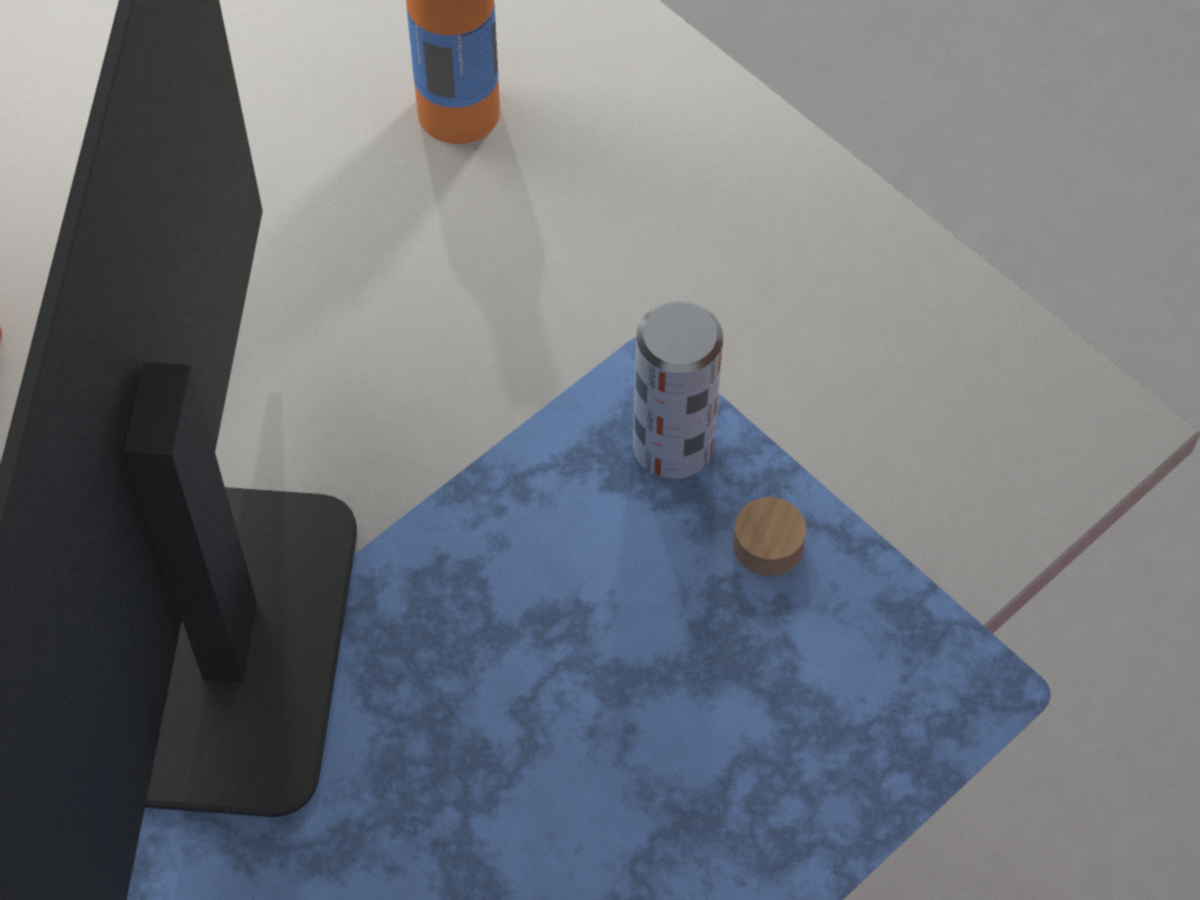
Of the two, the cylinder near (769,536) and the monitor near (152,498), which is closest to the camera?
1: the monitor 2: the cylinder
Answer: 1
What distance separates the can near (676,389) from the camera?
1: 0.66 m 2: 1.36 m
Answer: 2
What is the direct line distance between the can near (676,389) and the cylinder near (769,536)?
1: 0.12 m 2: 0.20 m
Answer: 1
